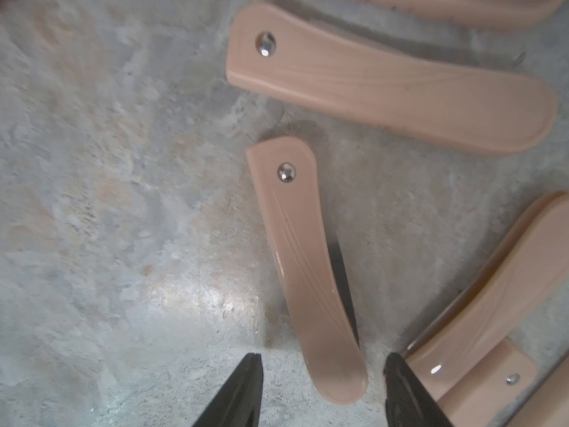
Does the peach-pink knife near x=302, y=253 stretch wider than 4.4cm? True or false? Answer: False.
Give me the longest visible dimension of the peach-pink knife near x=302, y=253. [centimetres] Just the number. Answer: 9.8
Estimate the camera's range to the peach-pink knife near x=302, y=253. [centimetres] Just the number. Answer: 8.9
